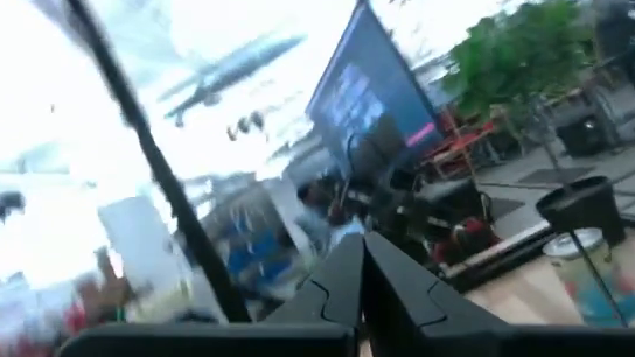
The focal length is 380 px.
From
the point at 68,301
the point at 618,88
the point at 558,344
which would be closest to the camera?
the point at 558,344

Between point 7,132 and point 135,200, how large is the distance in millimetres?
1097

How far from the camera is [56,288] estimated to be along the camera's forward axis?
313.4 centimetres

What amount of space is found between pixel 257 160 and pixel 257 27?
1.225 meters

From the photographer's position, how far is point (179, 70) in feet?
11.471

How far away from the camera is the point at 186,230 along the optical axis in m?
0.817

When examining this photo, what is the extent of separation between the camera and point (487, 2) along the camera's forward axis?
374.3 centimetres

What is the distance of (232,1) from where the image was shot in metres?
3.153

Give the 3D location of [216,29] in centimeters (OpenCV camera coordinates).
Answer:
(-87.9, -129.7, 334.7)

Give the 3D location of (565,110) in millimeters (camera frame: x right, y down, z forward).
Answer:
(2882, -793, 4308)

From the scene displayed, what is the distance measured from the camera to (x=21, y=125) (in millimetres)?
3128

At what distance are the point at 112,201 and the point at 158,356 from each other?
12.585 feet

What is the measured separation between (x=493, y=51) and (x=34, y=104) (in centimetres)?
358.2

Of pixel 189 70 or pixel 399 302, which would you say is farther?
pixel 189 70

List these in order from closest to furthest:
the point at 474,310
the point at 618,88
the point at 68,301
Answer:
the point at 474,310 → the point at 68,301 → the point at 618,88

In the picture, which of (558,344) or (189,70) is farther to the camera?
(189,70)

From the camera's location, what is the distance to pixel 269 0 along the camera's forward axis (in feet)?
10.888

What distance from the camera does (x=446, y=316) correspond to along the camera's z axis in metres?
0.060

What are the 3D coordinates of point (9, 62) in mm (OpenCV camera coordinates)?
(-2167, -817, 2721)

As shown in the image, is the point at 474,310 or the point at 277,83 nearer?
the point at 474,310

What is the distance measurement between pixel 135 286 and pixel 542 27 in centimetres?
338.0

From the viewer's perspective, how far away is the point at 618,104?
154.91 inches

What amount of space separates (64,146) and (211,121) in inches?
48.99
